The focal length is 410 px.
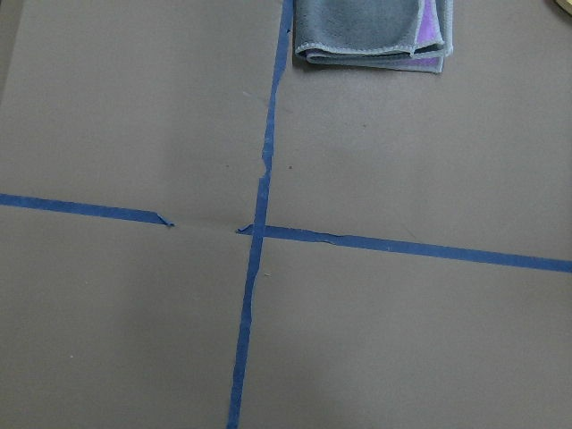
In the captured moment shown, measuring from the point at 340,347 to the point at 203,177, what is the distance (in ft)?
0.61

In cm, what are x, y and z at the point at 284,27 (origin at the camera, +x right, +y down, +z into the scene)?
(-0.2, -16.6, 36.9)

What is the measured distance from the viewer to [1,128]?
0.37m

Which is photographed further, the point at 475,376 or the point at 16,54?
the point at 16,54

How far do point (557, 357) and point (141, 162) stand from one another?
0.39m

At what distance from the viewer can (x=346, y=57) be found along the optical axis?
35.4cm

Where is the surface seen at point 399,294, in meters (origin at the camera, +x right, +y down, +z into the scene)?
(0.096, 0.069, 0.351)

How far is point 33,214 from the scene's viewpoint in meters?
0.36

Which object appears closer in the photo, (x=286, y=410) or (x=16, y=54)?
(x=286, y=410)

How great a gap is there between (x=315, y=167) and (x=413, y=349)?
0.17 m

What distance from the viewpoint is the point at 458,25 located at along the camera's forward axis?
1.199 ft

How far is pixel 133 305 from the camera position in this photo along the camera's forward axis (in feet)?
1.17

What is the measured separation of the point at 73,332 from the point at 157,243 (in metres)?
0.10

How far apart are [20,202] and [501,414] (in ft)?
1.48

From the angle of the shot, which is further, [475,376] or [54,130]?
[54,130]

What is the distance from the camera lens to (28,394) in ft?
1.16

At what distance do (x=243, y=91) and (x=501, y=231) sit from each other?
0.25 metres

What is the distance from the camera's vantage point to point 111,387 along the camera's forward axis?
0.35 meters

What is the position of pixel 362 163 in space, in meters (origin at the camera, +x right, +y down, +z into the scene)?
(0.065, -0.044, 0.359)

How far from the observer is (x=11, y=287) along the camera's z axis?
359mm

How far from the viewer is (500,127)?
0.36 m
